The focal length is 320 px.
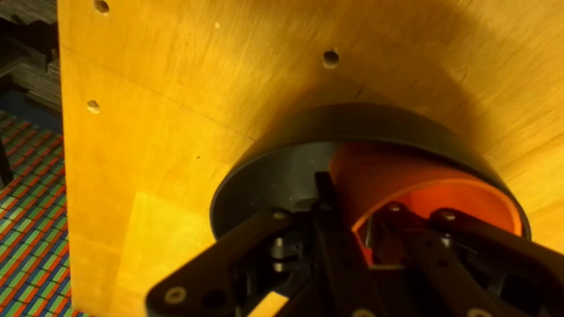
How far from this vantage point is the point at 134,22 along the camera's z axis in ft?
0.63

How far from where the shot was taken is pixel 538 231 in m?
0.25

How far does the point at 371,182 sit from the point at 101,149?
244mm

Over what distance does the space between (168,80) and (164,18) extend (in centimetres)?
4.2

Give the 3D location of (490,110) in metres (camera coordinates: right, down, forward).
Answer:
(0.122, -0.029, 0.191)

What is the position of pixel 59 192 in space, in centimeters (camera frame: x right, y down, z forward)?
(-78.2, 11.5, 113.3)

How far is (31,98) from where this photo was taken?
1.31 metres

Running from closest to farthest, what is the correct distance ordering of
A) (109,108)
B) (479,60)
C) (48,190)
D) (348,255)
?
1. (348,255)
2. (479,60)
3. (109,108)
4. (48,190)

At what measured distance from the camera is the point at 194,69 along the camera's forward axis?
0.21 meters

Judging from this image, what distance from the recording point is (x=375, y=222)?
129 millimetres

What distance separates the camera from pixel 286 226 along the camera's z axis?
0.11m

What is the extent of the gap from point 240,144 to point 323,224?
14.5cm

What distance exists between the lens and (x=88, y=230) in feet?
1.29

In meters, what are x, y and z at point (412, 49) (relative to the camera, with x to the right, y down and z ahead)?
(0.070, -0.060, 0.175)

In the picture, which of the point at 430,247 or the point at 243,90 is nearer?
the point at 430,247

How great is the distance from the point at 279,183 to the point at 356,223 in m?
0.12

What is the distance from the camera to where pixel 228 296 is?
0.08 m

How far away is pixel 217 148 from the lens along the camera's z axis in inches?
10.00

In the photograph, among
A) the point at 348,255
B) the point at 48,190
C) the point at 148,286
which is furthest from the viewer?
the point at 48,190

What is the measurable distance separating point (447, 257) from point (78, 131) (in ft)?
0.94

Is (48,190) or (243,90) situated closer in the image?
(243,90)

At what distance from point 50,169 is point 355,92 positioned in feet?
4.34

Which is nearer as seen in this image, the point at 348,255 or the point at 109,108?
the point at 348,255
